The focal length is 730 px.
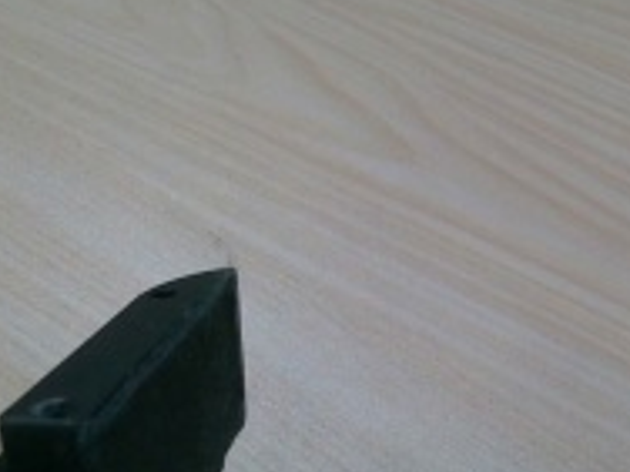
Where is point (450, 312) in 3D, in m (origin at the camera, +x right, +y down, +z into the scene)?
(0.031, 0.018, 0.164)

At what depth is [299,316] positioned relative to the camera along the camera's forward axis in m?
0.16

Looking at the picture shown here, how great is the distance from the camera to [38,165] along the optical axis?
0.623 feet

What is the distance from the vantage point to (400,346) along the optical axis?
0.16m

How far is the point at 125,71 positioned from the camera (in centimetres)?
21.6

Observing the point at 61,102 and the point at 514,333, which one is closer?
the point at 514,333

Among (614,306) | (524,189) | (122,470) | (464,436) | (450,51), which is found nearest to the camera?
(122,470)

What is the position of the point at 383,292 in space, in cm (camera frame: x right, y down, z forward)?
(1.6, 1.3, 16.8)

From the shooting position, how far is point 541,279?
172 mm

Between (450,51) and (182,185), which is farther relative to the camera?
(450,51)

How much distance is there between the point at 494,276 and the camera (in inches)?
6.79

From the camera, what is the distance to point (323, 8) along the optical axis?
24.5cm

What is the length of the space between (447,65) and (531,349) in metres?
0.11

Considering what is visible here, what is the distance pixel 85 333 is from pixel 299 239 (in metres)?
0.05

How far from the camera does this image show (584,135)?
0.21m

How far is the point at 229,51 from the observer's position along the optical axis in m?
0.23

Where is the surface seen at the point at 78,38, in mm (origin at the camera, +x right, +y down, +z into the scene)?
(-66, -56, 225)

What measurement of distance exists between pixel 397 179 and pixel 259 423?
0.254 feet

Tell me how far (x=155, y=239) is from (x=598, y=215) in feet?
0.37

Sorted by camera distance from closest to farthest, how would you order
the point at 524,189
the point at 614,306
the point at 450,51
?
the point at 614,306 → the point at 524,189 → the point at 450,51

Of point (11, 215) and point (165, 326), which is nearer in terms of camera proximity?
point (165, 326)

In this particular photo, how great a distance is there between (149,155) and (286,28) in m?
0.07

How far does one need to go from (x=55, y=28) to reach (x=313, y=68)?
0.07 meters
